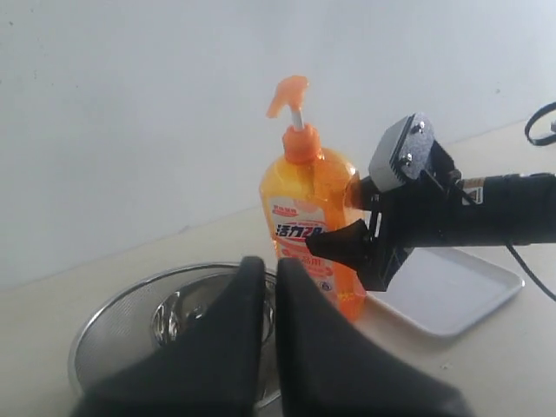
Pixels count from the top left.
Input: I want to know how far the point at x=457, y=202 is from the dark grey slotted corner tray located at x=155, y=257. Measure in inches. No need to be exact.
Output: I can't answer that: there isn't a dark grey slotted corner tray in the photo.
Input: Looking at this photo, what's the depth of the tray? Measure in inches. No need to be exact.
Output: 21 inches
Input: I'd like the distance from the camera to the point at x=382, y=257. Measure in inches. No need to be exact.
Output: 13 inches
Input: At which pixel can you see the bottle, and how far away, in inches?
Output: x=303, y=208, 16 inches
